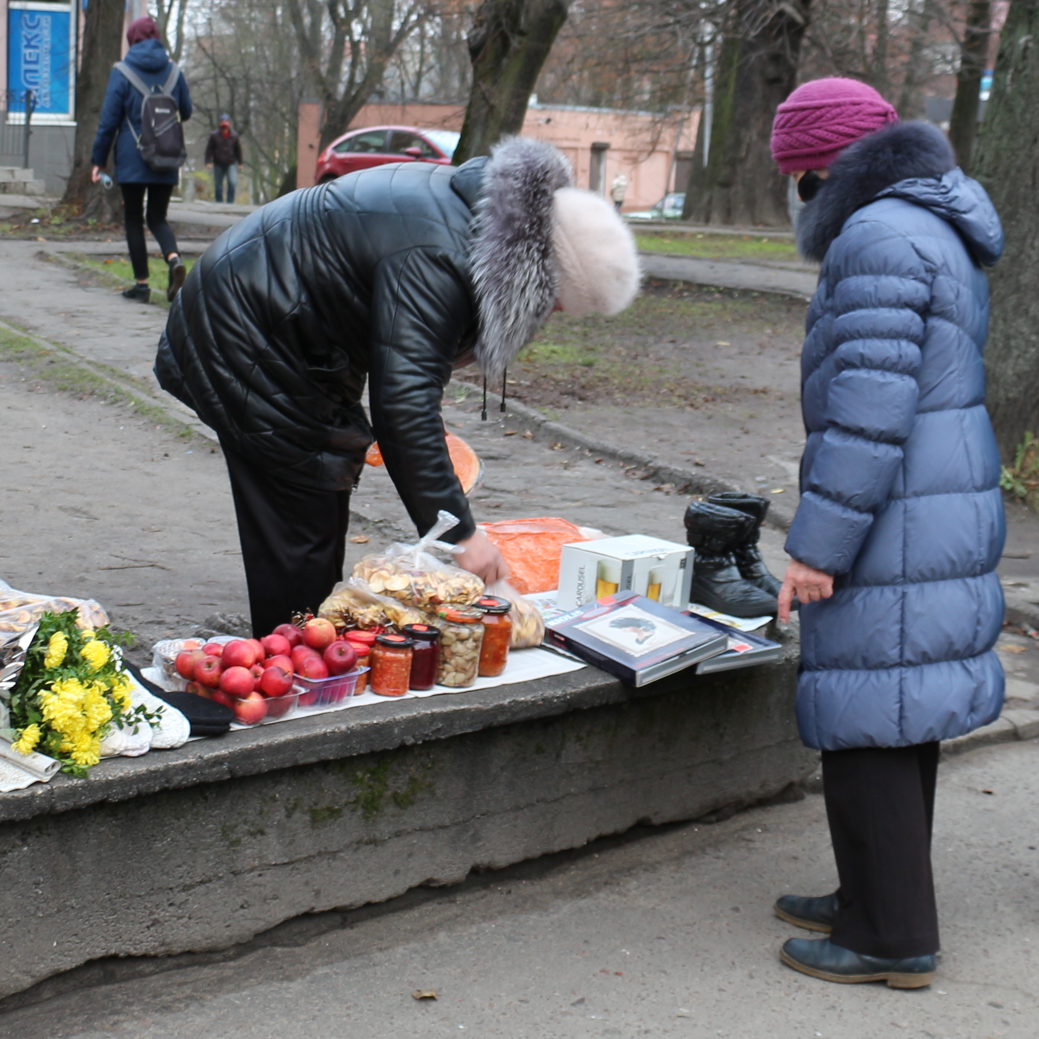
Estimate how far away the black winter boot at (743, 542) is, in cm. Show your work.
Opposite edges: (724, 490), (774, 594)
True size: about 32.0 cm
Size in pixels = sqrt((774 - 724)^2 + (594 - 490)^2) = 115 px
Focal length: about 1920 px
Distance from the camera = focal length * true size / size in pixels = 1920 * 32.0 / 115 = 534.3 cm
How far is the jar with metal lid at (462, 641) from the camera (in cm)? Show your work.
Opposite edges: (459, 605), (461, 689)
True size: about 19.9 cm
Size in pixels = sqrt((461 - 459)^2 + (689 - 605)^2) = 84 px
Distance from the camera = focal length * true size / size in pixels = 1920 * 19.9 / 84 = 454.9 cm
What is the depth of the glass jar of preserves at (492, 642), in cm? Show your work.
Opposite edges: (493, 597), (496, 677)
True size: about 19.3 cm
Size in pixels = sqrt((496 - 493)^2 + (677 - 597)^2) = 80 px
Distance from the camera = focal length * true size / size in pixels = 1920 * 19.3 / 80 = 463.2 cm
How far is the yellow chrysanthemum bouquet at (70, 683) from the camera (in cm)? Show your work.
Opposite edges: (72, 611), (73, 776)
True size: about 33.1 cm
Size in pixels = sqrt((73 - 72)^2 + (776 - 611)^2) = 165 px
Distance from the camera = focal length * true size / size in pixels = 1920 * 33.1 / 165 = 385.2 cm
